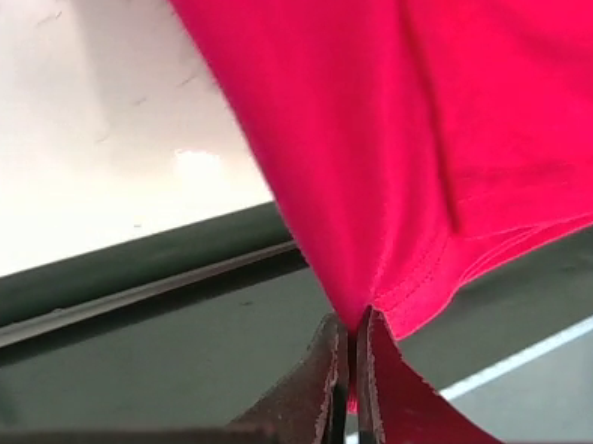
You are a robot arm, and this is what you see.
### How far into the scene is the spot at pixel 139,91, counting from the camera in inches?
7.3 inches

### Now determine: the spot at pixel 276,80 or the spot at pixel 59,398, which is farther from the camera?
The spot at pixel 59,398

### Of the spot at pixel 393,116 and the spot at pixel 188,378, which one is farther from the camera?
The spot at pixel 188,378

